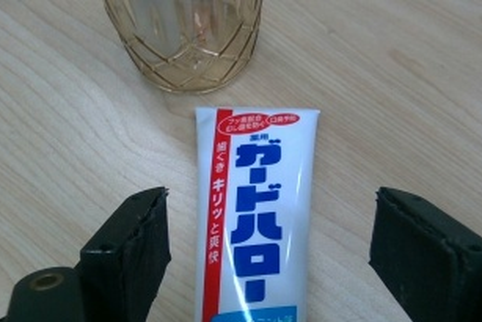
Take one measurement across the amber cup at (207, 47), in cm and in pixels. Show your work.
Actual size ≈ 6.2 cm
Opposite edges: (126, 47), (253, 47)
Size in pixels = 253 - 126 = 127 px
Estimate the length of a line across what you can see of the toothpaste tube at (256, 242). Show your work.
Actual size ≈ 4.3 cm
Opposite edges: (199, 241), (307, 243)
Size in pixels = sqrt((307 - 199)^2 + (243 - 241)^2) = 108 px
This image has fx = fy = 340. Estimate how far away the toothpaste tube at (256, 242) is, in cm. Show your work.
Distance from the camera = focal length * actual size / size in pixels = 340 * 4.3 / 108 = 13.5 cm
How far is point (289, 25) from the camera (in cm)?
19.5
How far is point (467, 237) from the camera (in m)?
0.071
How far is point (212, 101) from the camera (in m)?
0.180
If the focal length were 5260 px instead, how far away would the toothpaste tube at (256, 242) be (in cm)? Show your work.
Distance from the camera = focal length * actual size / size in pixels = 5260 * 4.3 / 108 = 209.4 cm
